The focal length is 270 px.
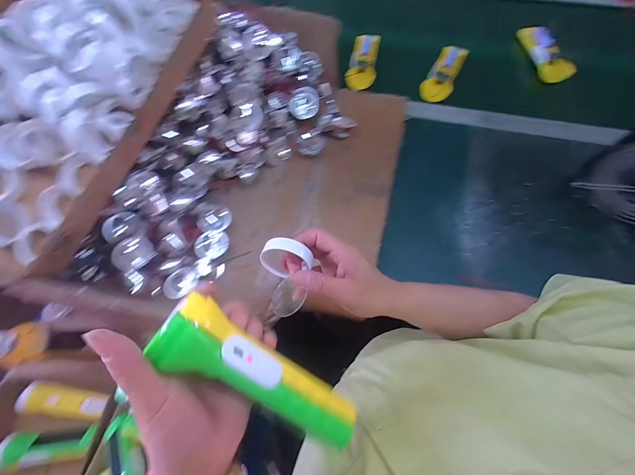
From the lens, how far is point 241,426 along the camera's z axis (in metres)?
0.204

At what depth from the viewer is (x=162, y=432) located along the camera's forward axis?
0.538 feet

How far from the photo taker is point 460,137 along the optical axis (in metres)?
0.494

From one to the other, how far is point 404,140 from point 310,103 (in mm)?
244

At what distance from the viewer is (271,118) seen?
49.2cm

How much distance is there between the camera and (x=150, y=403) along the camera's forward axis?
161mm

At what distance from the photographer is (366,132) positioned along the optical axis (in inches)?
20.62

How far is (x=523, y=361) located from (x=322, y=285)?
0.568 feet

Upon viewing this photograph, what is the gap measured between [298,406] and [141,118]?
14.72 inches

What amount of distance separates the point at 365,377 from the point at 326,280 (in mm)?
123

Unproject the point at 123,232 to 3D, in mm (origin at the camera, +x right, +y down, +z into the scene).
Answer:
(-281, -7, 396)

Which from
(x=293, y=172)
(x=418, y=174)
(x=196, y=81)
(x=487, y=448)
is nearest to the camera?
(x=487, y=448)

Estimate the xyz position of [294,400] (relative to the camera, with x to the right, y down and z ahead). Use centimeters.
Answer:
(-1.6, 11.7, 19.7)

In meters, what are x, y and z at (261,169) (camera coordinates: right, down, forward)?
(-0.103, -0.125, 0.504)

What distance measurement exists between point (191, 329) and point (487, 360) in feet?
0.787

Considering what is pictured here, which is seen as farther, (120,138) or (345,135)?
(345,135)

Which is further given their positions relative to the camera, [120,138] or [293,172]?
[293,172]

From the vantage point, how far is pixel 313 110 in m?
0.516

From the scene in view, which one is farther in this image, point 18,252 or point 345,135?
point 345,135

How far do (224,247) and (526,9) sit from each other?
82.1 centimetres

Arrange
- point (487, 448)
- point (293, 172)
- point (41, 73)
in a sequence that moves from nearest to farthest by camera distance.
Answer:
point (487, 448), point (41, 73), point (293, 172)

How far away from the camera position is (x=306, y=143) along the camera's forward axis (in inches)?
19.10

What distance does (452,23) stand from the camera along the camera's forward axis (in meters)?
0.788
